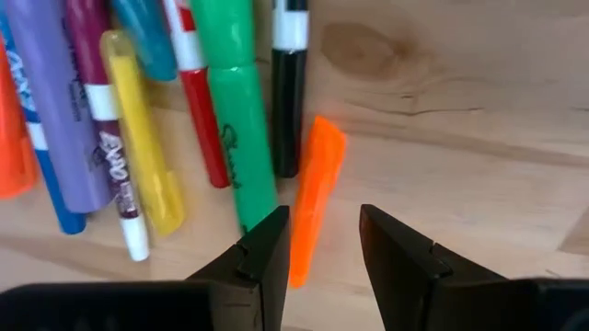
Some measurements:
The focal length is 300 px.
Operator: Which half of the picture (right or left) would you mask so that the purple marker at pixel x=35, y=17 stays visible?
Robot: Right.
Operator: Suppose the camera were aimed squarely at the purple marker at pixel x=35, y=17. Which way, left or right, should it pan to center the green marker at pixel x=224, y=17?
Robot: Right.
